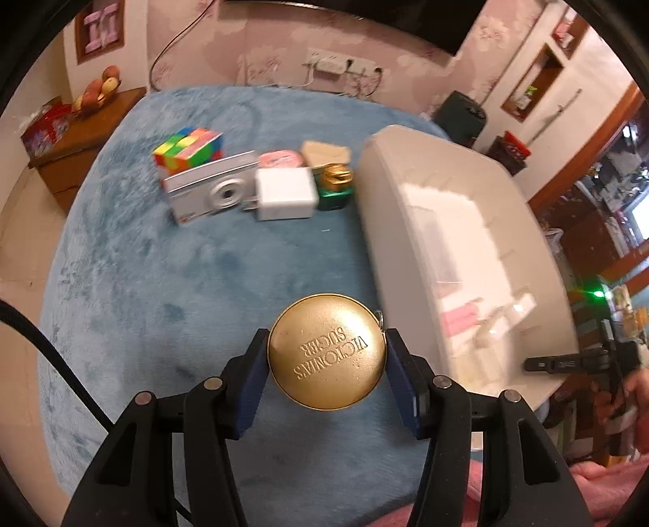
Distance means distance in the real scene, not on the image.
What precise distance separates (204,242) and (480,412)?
24.7 centimetres

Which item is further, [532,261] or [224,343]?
[532,261]

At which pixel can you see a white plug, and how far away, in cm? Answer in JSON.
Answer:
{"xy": [286, 193], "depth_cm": 24.0}

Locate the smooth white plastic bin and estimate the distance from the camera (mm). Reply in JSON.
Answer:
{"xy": [458, 243], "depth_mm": 309}

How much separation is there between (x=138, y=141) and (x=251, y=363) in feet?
1.249

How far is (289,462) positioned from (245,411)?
0.141m

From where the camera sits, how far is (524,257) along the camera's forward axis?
26.8cm

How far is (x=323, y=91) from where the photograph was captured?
1.010 m

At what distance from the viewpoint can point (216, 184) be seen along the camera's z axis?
21.7 cm

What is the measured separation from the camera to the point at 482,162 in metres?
0.304

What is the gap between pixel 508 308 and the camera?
252mm

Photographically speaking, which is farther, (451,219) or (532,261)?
(451,219)

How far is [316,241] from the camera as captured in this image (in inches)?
10.11

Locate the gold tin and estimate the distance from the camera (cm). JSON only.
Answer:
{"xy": [326, 352], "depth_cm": 9.9}

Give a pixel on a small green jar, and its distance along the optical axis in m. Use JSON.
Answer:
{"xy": [334, 187], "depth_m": 0.259}

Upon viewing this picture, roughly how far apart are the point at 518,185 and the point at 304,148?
5.576 feet

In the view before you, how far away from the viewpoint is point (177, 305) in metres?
0.191

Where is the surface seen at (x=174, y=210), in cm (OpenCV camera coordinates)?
(-14.7, -5.9, 20.6)

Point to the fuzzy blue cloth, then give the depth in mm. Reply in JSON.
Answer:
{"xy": [170, 283], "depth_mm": 197}

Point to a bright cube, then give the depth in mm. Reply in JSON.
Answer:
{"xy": [188, 146], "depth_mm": 205}

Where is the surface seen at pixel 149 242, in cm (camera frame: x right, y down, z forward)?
(-17.8, -2.9, 20.6)

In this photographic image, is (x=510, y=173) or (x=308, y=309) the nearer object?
(x=308, y=309)

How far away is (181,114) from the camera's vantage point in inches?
11.79
